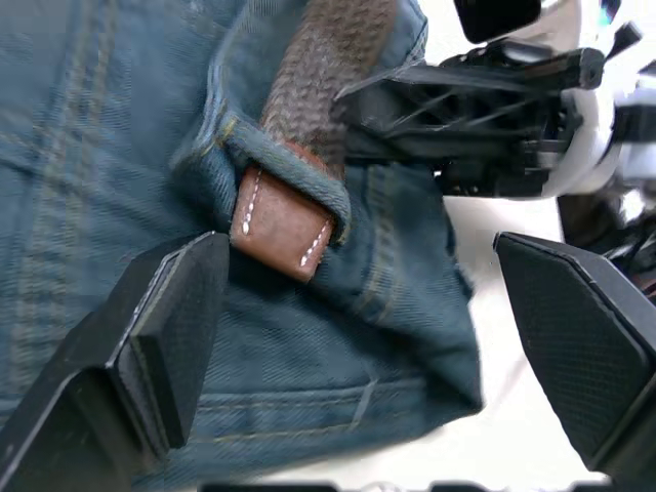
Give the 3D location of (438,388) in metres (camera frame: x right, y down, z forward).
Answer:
(0.039, 0.051, 0.143)

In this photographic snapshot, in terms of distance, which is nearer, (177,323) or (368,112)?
(177,323)

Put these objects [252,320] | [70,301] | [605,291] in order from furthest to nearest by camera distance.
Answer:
[252,320]
[70,301]
[605,291]

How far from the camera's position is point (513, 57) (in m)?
0.13

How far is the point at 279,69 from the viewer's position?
143mm

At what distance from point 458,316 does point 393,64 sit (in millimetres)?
99

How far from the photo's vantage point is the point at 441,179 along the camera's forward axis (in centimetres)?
17.1

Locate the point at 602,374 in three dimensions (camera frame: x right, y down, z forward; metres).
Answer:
(0.044, 0.021, 0.064)

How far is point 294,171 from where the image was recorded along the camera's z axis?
11.0 cm

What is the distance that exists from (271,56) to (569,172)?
12.3cm

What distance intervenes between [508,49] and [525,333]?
0.10 m

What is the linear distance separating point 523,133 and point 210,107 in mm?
105

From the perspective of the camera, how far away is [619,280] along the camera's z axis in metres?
0.07

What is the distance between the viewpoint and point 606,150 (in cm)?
15.4

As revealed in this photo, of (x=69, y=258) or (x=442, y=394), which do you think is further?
(x=442, y=394)

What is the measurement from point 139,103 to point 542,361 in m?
0.12

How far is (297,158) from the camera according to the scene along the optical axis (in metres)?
0.12

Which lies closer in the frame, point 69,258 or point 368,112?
point 69,258

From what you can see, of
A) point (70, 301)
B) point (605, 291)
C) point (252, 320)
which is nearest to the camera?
point (605, 291)

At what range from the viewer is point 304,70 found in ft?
0.46

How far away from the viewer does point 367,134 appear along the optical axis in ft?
0.46

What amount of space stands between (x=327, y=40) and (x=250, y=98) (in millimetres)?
37

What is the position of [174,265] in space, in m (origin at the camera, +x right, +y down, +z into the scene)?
(-0.027, 0.003, 0.071)
